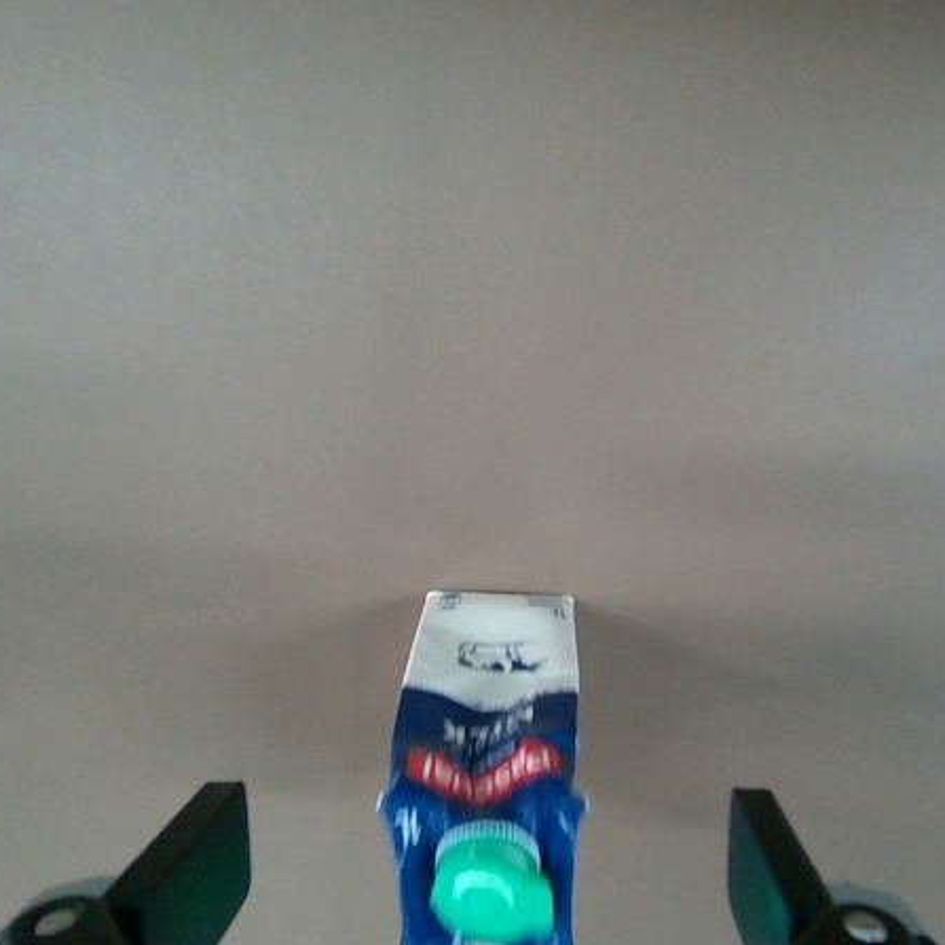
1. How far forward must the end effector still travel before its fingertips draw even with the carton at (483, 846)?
67 millimeters in the pointing direction.
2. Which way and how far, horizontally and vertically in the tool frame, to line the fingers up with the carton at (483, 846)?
It's 8 millimeters left and 45 millimeters down.
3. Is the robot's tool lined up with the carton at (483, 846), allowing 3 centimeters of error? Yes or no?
no
